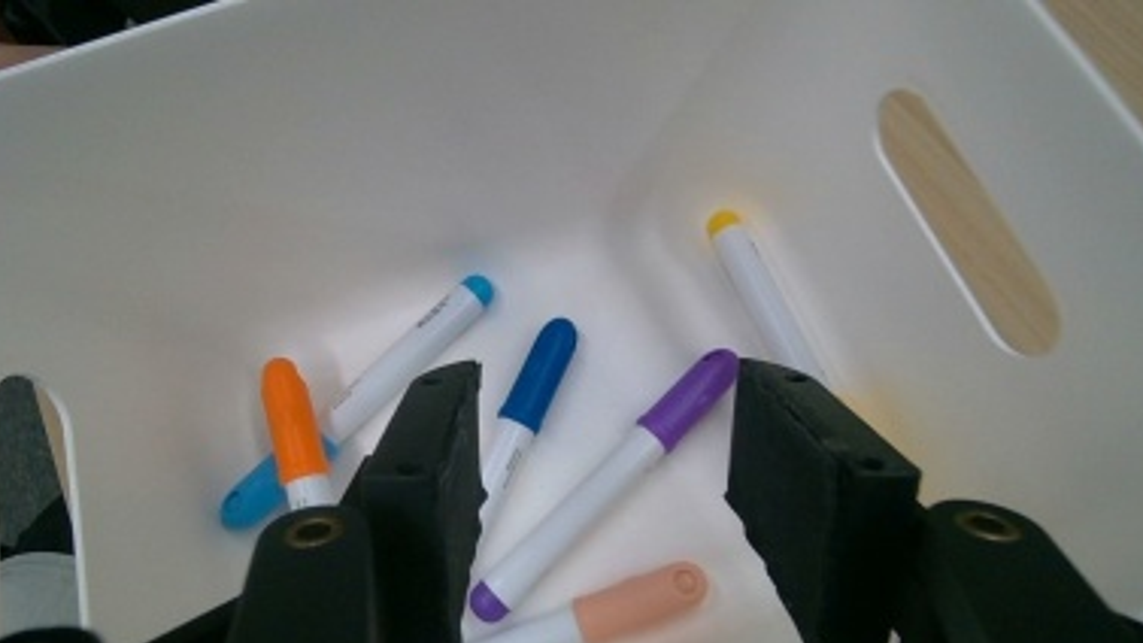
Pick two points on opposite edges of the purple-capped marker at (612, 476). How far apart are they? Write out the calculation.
Physical span ≈ 13.9 cm
Edges: (475, 614), (734, 355)
Span in pixels = √((734 − 475)² + (614 − 355)²) = 366 px
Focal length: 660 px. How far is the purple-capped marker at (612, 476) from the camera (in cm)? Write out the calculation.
Distance from the camera = focal length × physical span ÷ span in pixels = 660 × 13.9 ÷ 366 = 25.1 cm
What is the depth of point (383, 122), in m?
0.200
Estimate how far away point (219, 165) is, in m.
0.191
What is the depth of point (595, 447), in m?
0.260
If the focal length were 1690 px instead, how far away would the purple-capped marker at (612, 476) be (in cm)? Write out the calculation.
Distance from the camera = focal length × physical span ÷ span in pixels = 1690 × 13.9 ÷ 366 = 64.2 cm
